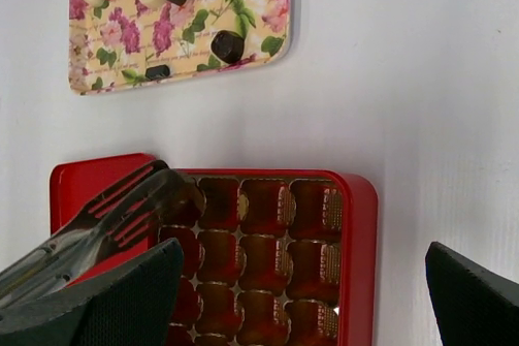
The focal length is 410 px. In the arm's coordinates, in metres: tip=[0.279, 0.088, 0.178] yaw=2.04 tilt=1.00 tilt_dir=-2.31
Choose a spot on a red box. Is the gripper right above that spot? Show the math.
Red box: at (312, 237)
Spot straight below the gripper: (414, 234)
Gap right in the image ≈ -0.072 m
Gap up in the image ≈ -0.003 m
Image right, in the arm's axes = (cos(yaw), sin(yaw)) = (cos(2.04), sin(2.04)) = (-0.452, 0.892)
Image up, in the arm's axes = (-sin(yaw), cos(yaw)) = (-0.892, -0.452)
Move = gap right × image right + gap up × image up = -0.072 × (-0.452, 0.892) + (-0.003) × (-0.892, -0.452) = (0.035, -0.063) m
Target = tip + move = (0.279, 0.088) + (0.035, -0.063) = (0.314, 0.025) m
Length of the move = √(0.035² + (-0.063)²) = 0.072 m
Lined up (within 0.02 m)? 0.072 ≥ 0.02, so no
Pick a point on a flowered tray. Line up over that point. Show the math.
Flowered tray: at (121, 38)
Spot straight below the gripper: (414, 234)
Gap right in the image ≈ -0.314 m
Gap up in the image ≈ 0.204 m
Image right, in the arm's axes = (cos(yaw), sin(yaw)) = (cos(2.04), sin(2.04)) = (-0.452, 0.892)
Image up, in the arm's axes = (-sin(yaw), cos(yaw)) = (-0.892, -0.452)
Move = gap right × image right + gap up × image up = -0.314 × (-0.452, 0.892) + 0.204 × (-0.892, -0.452) = (-0.040, -0.372) m
Target = tip + move = (0.279, 0.088) + (-0.040, -0.372) = (0.239, -0.284) m
Length of the move = √((-0.040)² + (-0.372)²) = 0.374 m
Already lined up (within 0.02 m)? 0.374 ≥ 0.02, so no
